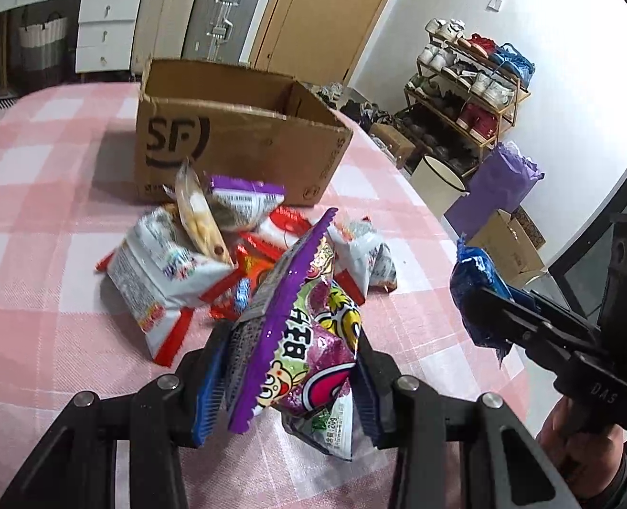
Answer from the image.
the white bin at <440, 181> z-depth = 1504 mm
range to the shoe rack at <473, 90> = 1679 mm
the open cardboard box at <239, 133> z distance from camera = 294 mm
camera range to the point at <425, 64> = 1989 mm
